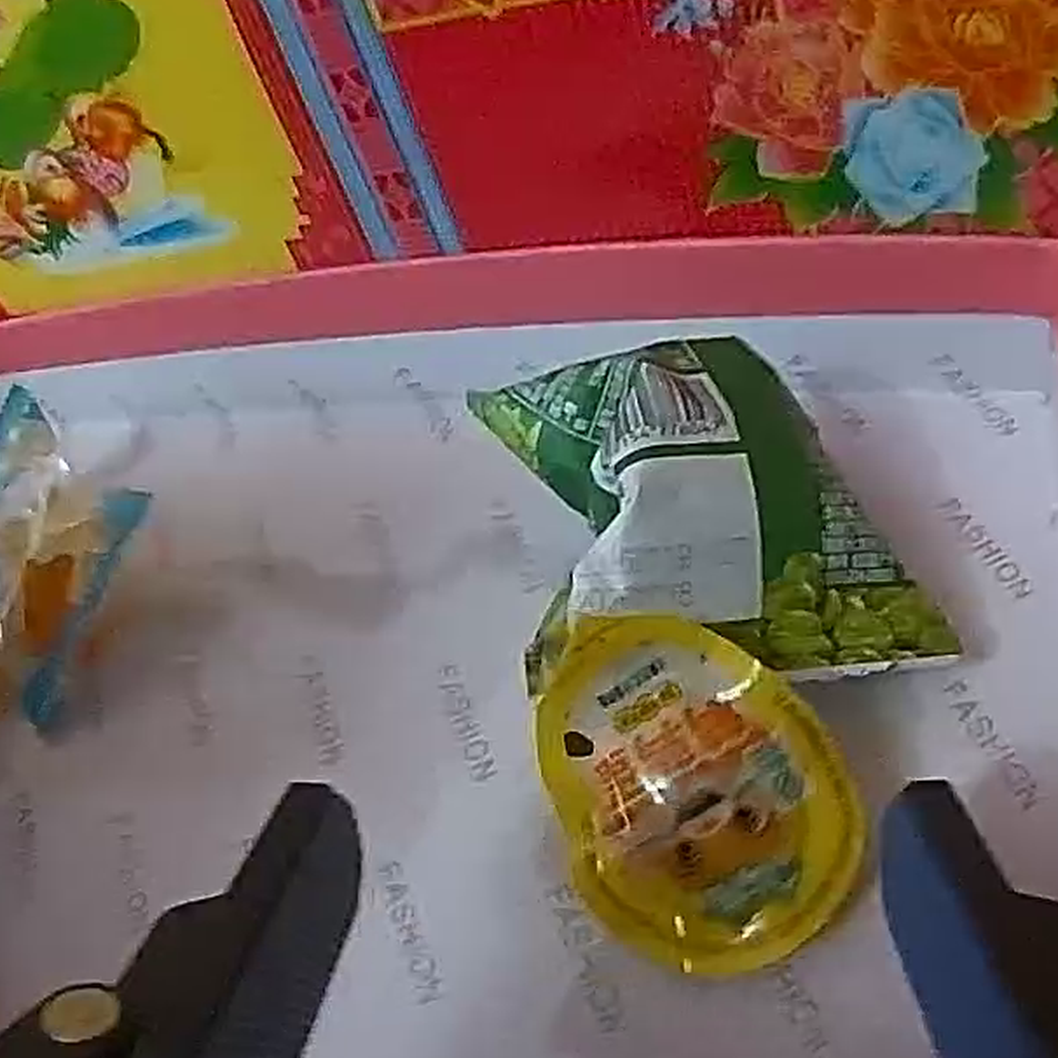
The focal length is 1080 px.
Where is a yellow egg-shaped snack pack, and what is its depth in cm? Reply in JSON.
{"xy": [706, 798], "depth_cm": 12.7}
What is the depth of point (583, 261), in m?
0.187
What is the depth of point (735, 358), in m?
0.154
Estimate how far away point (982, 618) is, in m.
0.155
